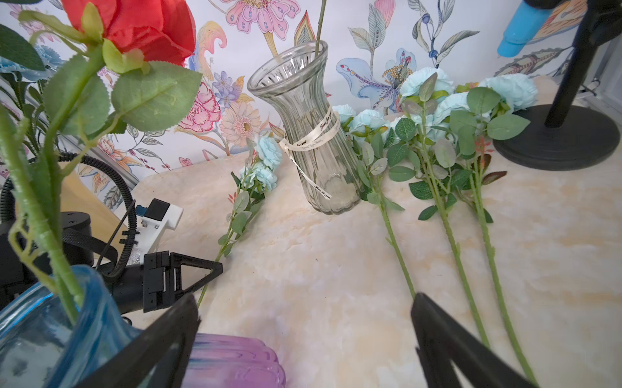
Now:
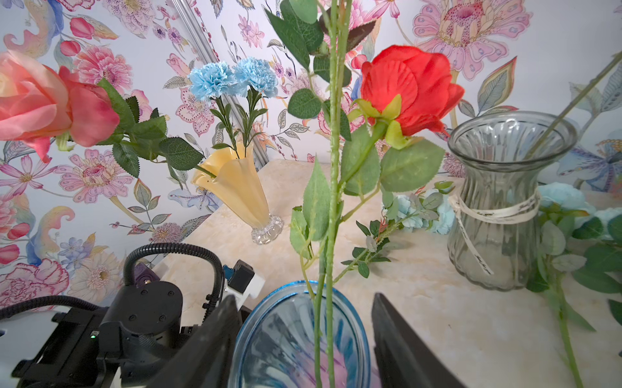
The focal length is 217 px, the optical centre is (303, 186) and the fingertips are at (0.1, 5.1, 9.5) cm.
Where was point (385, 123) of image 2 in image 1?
[101, 46]
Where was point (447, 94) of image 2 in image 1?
[161, 4]
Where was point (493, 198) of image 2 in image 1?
[302, 126]
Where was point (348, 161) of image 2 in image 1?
[61, 100]
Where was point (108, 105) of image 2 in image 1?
out of view
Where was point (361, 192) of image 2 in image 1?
[82, 133]
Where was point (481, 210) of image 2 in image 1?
[298, 141]
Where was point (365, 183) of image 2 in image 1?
[90, 122]
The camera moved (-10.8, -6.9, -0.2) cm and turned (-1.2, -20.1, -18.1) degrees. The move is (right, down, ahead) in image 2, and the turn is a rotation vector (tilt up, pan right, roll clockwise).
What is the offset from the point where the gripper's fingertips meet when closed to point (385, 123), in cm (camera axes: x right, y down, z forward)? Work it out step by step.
In image 1: (101, 46)
Lens distortion: small
With the camera's turn undone = (101, 46) rotated by (1.2, 20.1, 18.1) degrees = (250, 30)
Parallax in x = 250 - 385 = -135 px
Pixels from centre = 250 - 303 = -53 px
Depth = (focal length × move right - pixels from centre × move ahead) / parallax = (217 × (-10.8) - (-53) × (-0.2)) / (-135) = (-2343.6 - 10.6) / (-135) = -2354.2 / (-135) = 17.4 cm
Right of the camera ≈ 6.6 cm
Down from the camera ≈ -4.7 cm
From the fingertips = (right, down, depth) - fingertips = (6.6, -4.7, 17.4) - (0.1, 5.1, 9.5) = (6.5, -9.8, 7.9) cm
Would closing now pinch that exact spot? no
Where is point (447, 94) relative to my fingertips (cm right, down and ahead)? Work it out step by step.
In image 1: (161, 4)
Lens distortion: small
With the camera's turn undone = (161, 4) rotated by (1.2, 20.1, 18.1) degrees = (305, -5)
Parallax in x = 305 - 447 = -142 px
Pixels from centre = 305 - 303 = 2 px
Depth = (focal length × move right - pixels from centre × move ahead) / parallax = (217 × (-10.8) - 2 × (-0.2)) / (-142) = (-2343.6 - (-0.4)) / (-142) = -2343.2 / (-142) = 16.5 cm
Right of the camera ≈ 10.9 cm
Down from the camera ≈ -6.5 cm
From the fingertips = (right, down, depth) - fingertips = (10.9, -6.5, 16.5) - (0.1, 5.1, 9.5) = (10.8, -11.6, 7.0) cm
Would closing now pinch that exact spot? no
